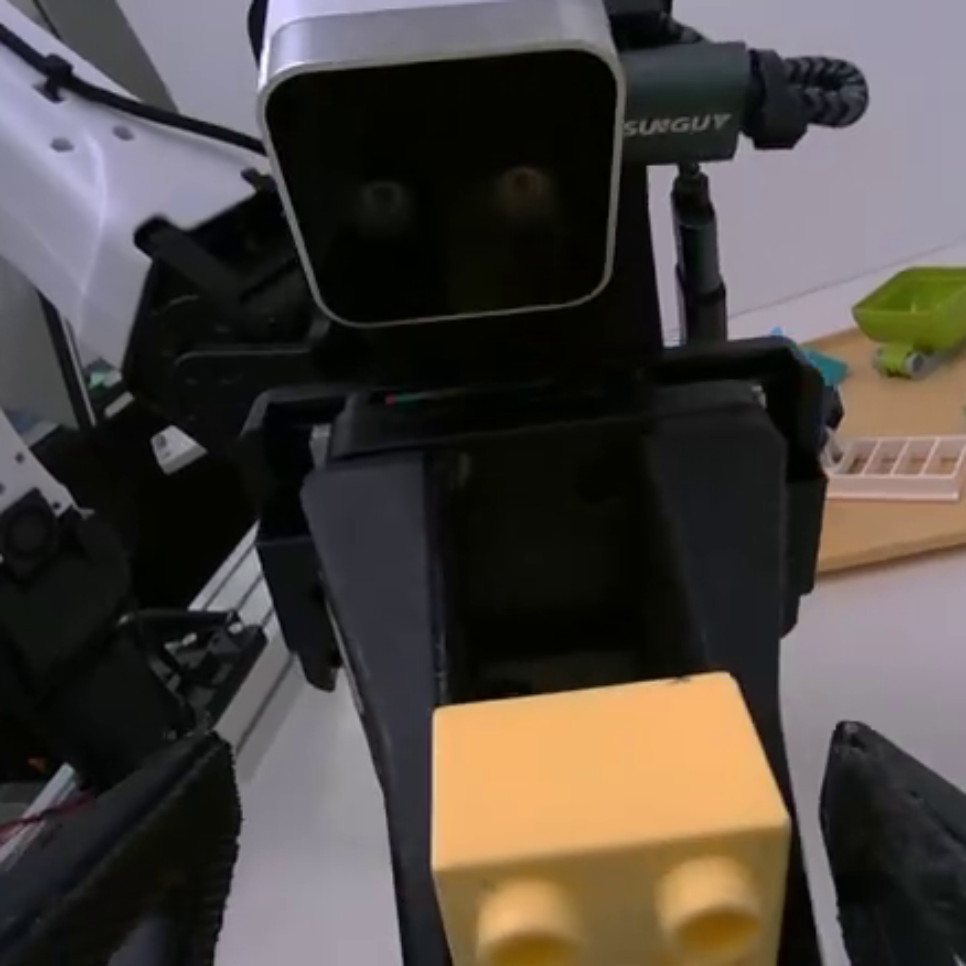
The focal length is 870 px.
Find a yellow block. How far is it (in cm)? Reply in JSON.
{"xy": [614, 828], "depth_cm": 7.7}
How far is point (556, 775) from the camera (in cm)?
8.2
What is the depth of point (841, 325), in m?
0.695
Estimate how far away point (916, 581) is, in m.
0.415
